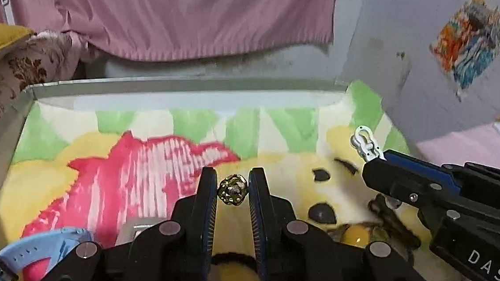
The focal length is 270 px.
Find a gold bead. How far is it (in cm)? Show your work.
Pixel: (232, 189)
Opposite edges: (232, 174), (232, 205)
Span in pixels = 205 - 174 = 31 px
Actual span ≈ 1.5 cm
Depth = focal length · actual span / span in pixels = 270 · 1.5 / 31 = 13.1 cm
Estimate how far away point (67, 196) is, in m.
0.161
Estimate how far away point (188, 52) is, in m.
1.240
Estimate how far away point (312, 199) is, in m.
0.189
